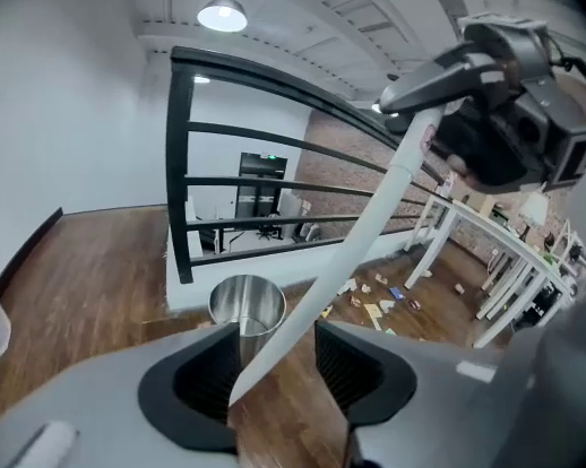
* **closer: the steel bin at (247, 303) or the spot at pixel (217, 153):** The steel bin at (247, 303).
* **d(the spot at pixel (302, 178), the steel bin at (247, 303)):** 6.64 meters.
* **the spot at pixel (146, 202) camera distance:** 3.98 meters.
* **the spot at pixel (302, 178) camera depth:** 6.72 meters.
